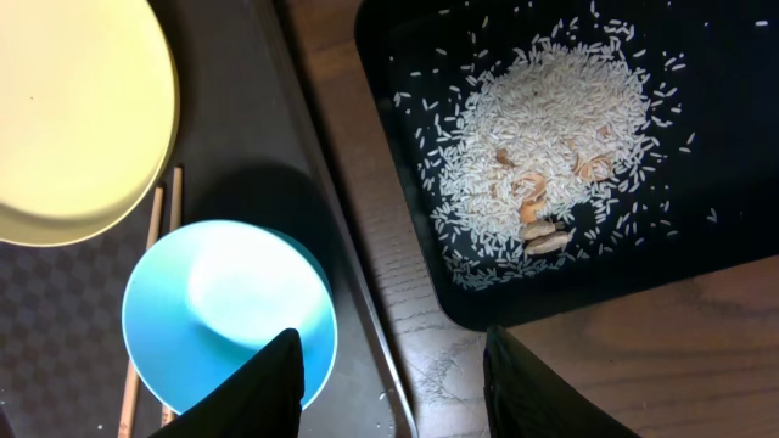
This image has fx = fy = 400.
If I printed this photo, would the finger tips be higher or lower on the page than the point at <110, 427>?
higher
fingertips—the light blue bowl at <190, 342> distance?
20.4cm
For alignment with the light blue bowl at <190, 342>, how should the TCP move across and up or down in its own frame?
left: 12.5cm, down: 10.5cm
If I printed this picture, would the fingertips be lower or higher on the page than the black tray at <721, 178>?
lower
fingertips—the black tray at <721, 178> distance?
24.4cm
